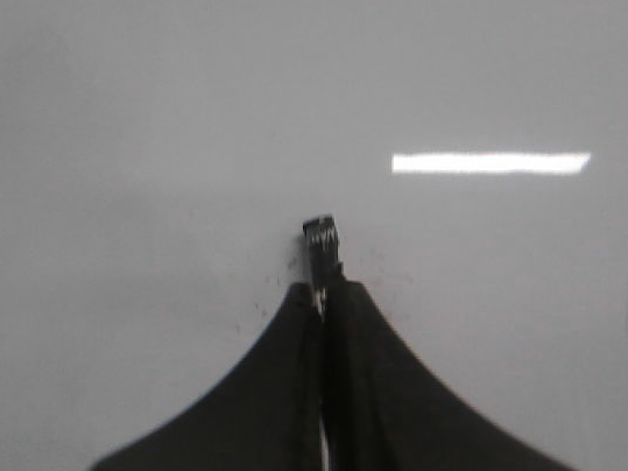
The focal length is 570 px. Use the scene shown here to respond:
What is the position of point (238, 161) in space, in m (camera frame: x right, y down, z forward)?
(-0.051, -0.049, 0.382)

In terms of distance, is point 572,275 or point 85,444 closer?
point 572,275

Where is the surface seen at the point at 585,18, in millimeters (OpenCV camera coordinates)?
(172, -138, 354)

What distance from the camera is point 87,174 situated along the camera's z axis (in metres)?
0.390

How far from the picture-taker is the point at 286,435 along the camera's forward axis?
0.063 meters

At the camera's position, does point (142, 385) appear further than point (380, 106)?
Yes

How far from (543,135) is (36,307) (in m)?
0.356

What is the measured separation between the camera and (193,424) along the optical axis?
0.065m

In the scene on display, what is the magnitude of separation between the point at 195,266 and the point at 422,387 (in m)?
0.329

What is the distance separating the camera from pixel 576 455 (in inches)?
15.10

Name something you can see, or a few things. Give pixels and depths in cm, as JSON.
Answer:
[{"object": "whiteboard", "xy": [131, 79], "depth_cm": 38.1}, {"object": "small dark marker stub", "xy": [319, 236], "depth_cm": 37.6}]

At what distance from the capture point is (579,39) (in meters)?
0.356

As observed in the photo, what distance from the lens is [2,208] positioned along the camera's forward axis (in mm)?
396

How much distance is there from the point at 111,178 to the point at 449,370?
0.259m

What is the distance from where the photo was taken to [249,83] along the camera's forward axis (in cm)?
37.6

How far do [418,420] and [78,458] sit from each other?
405 mm

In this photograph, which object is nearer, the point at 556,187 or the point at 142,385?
the point at 556,187

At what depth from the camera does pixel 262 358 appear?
0.083 m
